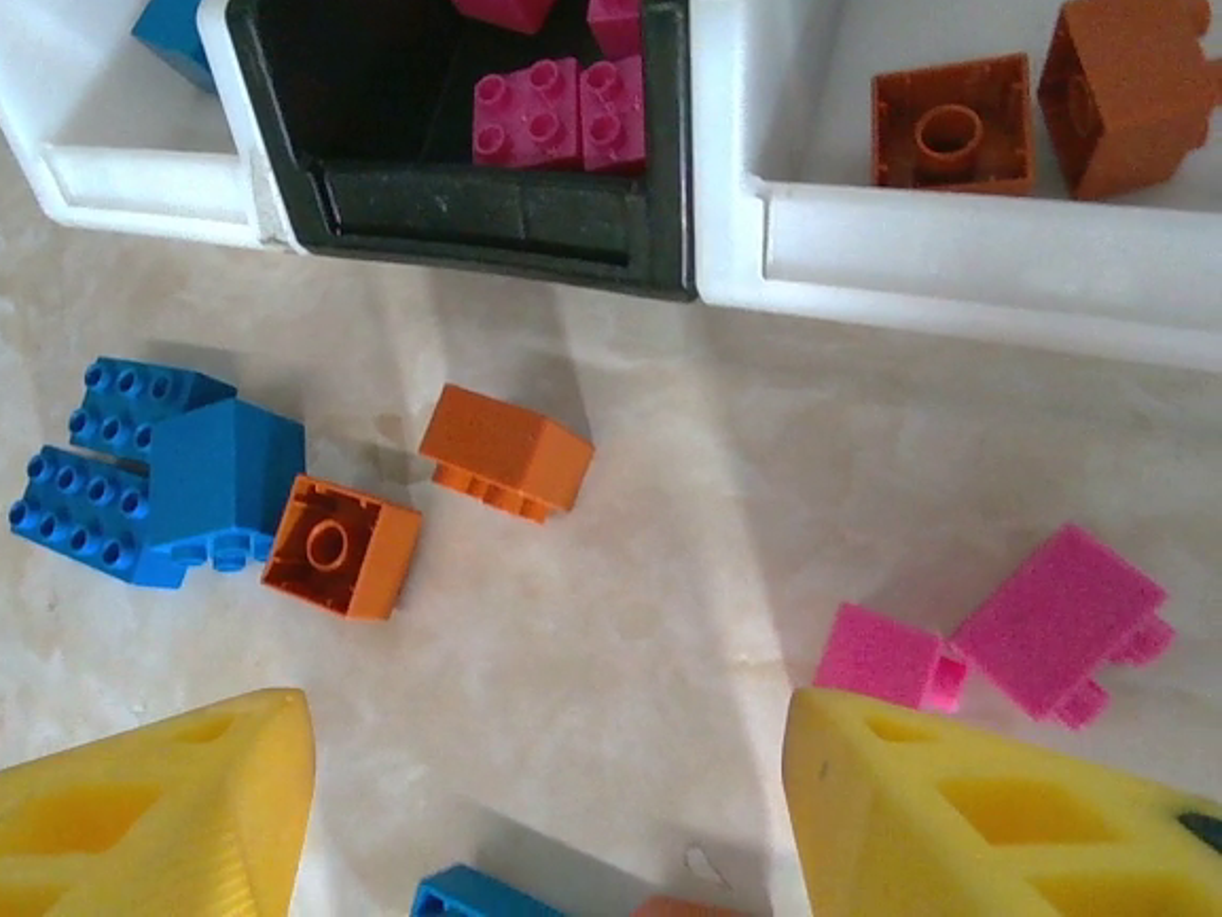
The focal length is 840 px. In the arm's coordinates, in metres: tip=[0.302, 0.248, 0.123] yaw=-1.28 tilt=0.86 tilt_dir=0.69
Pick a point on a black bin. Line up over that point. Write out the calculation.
Black bin: pixel (481, 229)
Spot straight below the gripper: (748, 710)
Offset right in the image ≈ -0.050 m
Offset up in the image ≈ 0.117 m
Image right, in the arm's axes = (cos(yaw), sin(yaw)) = (cos(-1.28), sin(-1.28)) = (0.287, -0.958)
Image up, in the arm's axes = (-sin(yaw), cos(yaw)) = (0.958, 0.287)
Move = offset right · image right + offset up · image up = -0.050 · (0.287, -0.958) + 0.117 · (0.958, 0.287) = (0.098, 0.081) m
New position = tip + move = (0.302, 0.248) + (0.098, 0.081) = (0.400, 0.329) m
Length of the move = √(0.098² + 0.081²) = 0.127 m
Lined up to begin with (within 0.02 m)? 0.127 ≥ 0.02, so no
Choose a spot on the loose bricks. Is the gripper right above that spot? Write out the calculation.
Loose bricks: pixel (344, 547)
Spot straight below the gripper: (748, 710)
Offset right in the image ≈ -0.098 m
Offset up in the image ≈ 0.042 m
Image right, in the arm's axes = (cos(yaw), sin(yaw)) = (cos(-1.28), sin(-1.28)) = (0.287, -0.958)
Image up, in the arm's axes = (-sin(yaw), cos(yaw)) = (0.958, 0.287)
Move = offset right · image right + offset up · image up = -0.098 · (0.287, -0.958) + 0.042 · (0.958, 0.287) = (0.012, 0.106) m
New position = tip + move = (0.302, 0.248) + (0.012, 0.106) = (0.314, 0.354) m
Length of the move = √(0.012² + 0.106²) = 0.107 m
Lined up (within 0.02 m)? 0.107 ≥ 0.02, so no
